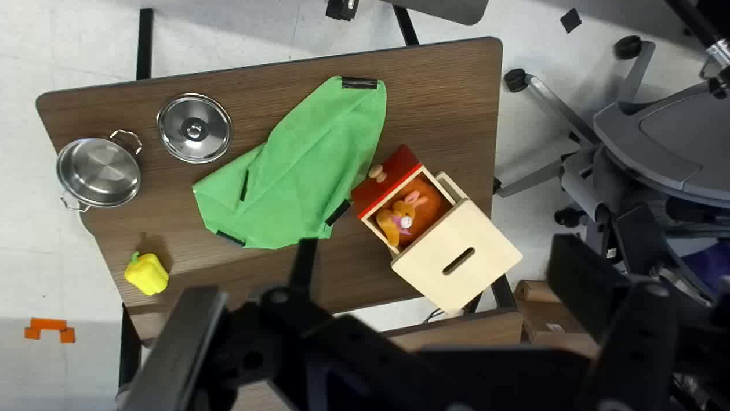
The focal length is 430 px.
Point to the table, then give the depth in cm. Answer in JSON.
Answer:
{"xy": [446, 106], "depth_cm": 62.7}

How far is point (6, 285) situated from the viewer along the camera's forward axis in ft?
4.565

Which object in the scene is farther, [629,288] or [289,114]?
[289,114]

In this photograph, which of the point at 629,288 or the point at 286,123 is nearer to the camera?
the point at 629,288

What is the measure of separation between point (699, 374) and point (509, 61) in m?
1.347

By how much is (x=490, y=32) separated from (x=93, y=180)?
1.120 m

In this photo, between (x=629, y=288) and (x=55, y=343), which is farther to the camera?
(x=55, y=343)

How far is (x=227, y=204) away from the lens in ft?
2.073

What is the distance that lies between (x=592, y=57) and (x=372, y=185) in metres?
1.135

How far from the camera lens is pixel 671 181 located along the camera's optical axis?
0.773 meters

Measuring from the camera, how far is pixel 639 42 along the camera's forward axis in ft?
4.353

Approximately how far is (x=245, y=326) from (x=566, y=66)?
4.882 ft

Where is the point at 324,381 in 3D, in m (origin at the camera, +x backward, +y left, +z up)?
(-0.095, 0.009, -0.039)

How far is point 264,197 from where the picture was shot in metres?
0.630

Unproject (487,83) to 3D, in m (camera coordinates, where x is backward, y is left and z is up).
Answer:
(-0.621, -0.179, 0.178)

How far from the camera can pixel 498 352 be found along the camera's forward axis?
0.095 metres

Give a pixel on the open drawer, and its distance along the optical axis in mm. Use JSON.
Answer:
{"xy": [400, 163], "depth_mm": 581}

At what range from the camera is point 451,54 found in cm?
59.5

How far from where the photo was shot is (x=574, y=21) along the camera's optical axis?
1.292 m
